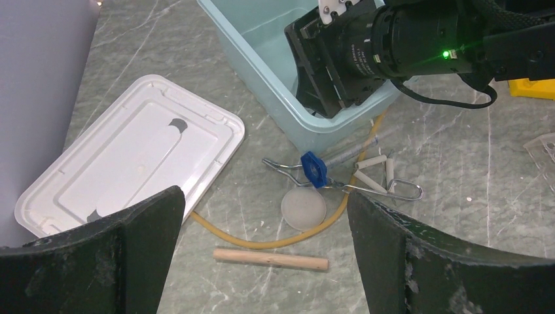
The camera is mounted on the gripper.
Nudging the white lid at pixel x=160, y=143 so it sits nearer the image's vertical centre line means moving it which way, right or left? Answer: Right.
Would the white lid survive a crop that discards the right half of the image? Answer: Yes.
